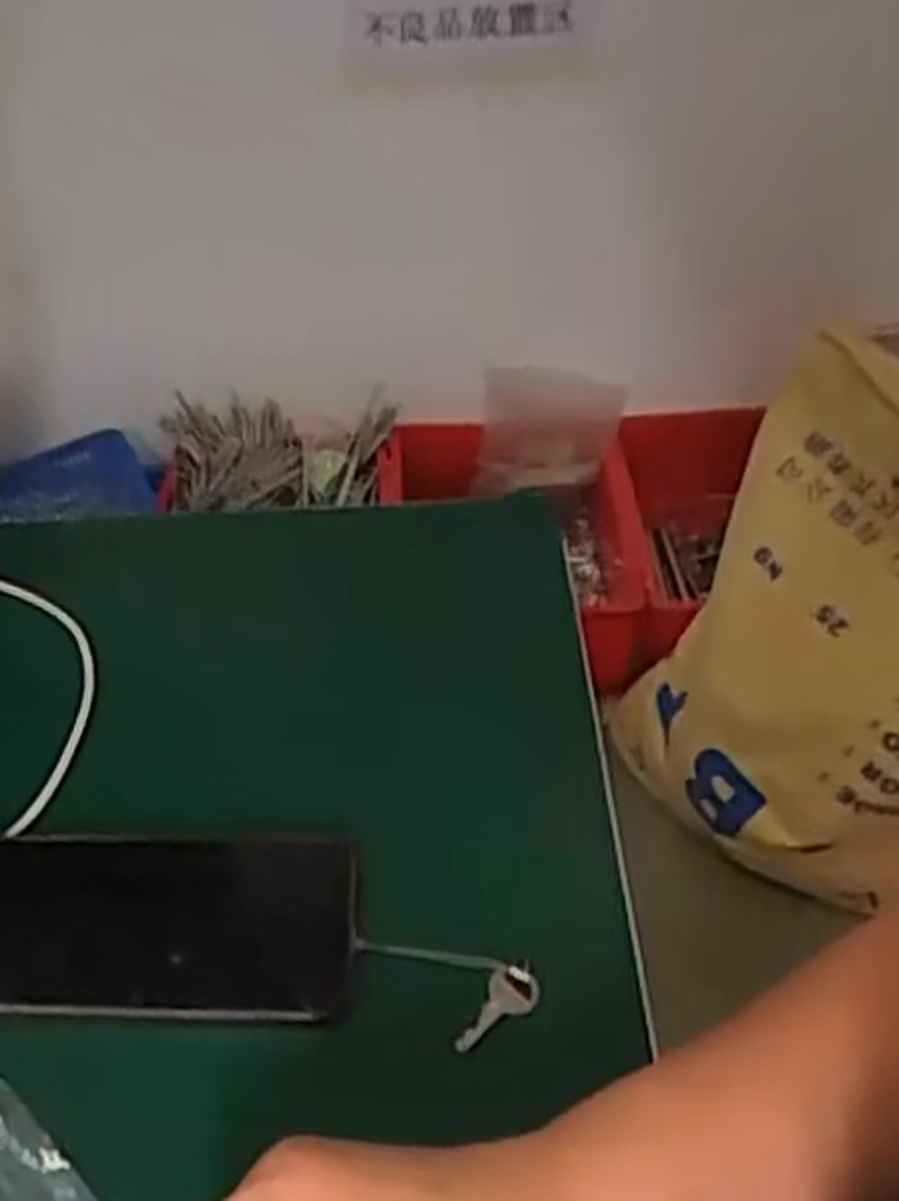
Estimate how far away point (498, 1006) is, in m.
0.44
